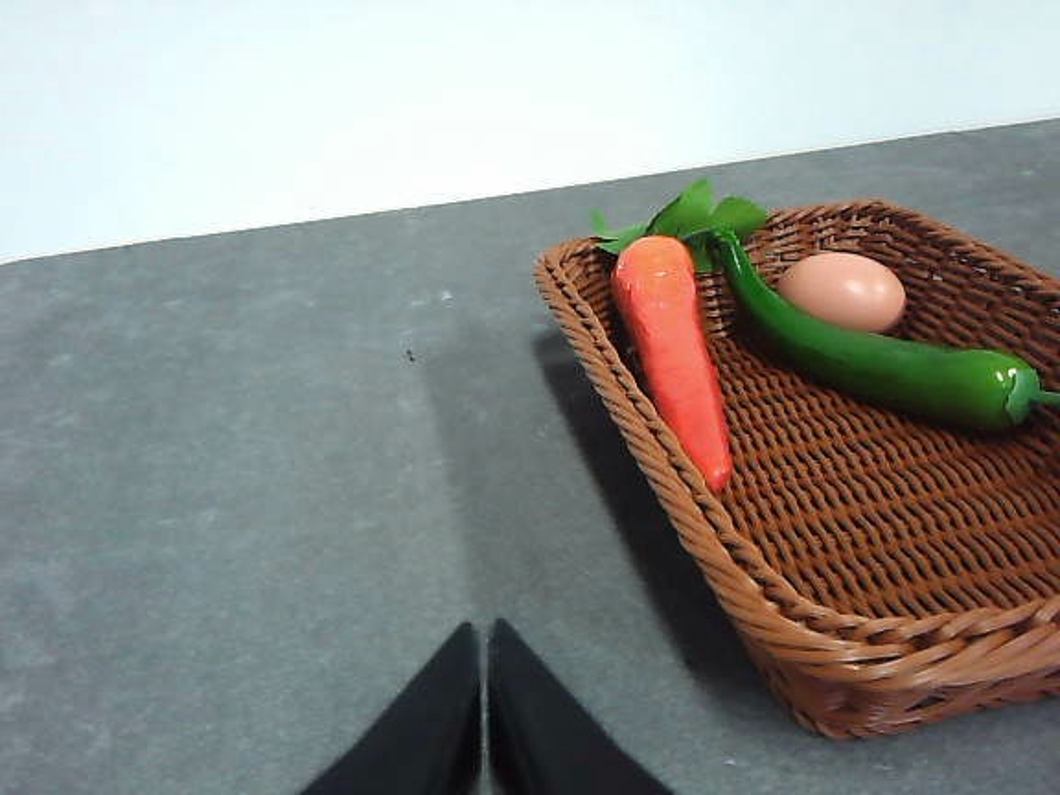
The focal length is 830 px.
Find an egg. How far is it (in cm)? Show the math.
Position in the image: (843, 291)
Edges: (787, 270), (904, 309)
Size in the image = √((904 − 787)² + (309 − 270)²) = 123 px
Real size ≈ 5.6 cm
Distance from the camera = focal length × real size / size in the image = 830 × 5.6 / 123 = 37.8 cm
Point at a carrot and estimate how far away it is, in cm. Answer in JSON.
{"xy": [679, 359], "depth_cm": 34.9}
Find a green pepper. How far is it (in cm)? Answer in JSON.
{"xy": [876, 363], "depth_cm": 35.3}
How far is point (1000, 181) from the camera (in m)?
0.640
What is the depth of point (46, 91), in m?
0.640
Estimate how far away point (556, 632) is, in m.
0.292
